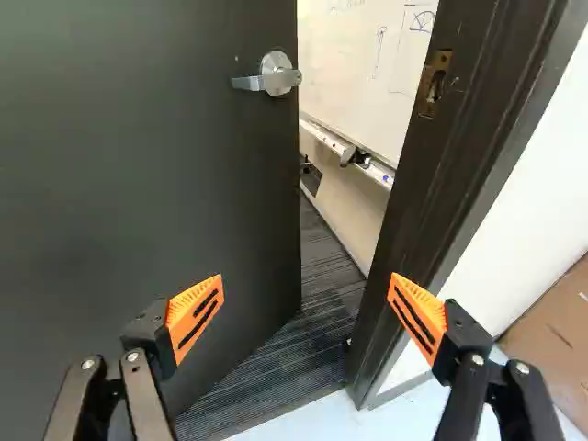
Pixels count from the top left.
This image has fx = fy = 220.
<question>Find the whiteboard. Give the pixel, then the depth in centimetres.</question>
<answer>354,47, 87.1 centimeters</answer>
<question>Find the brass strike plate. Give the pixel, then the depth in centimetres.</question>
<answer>436,84, 26.7 centimeters</answer>
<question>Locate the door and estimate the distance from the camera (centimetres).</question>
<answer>139,184, 39.9 centimeters</answer>
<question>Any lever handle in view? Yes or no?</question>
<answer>yes</answer>
